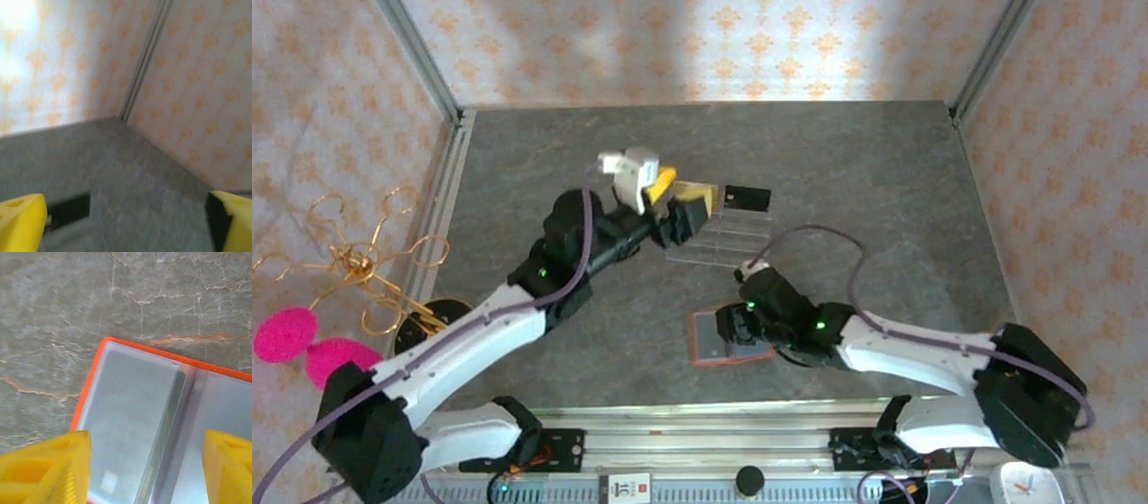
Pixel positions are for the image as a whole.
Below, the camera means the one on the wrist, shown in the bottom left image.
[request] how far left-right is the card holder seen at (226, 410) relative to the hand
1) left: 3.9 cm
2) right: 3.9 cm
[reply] 2) right: 3.9 cm
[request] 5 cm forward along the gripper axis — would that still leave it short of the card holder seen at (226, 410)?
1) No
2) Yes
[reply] 1) No
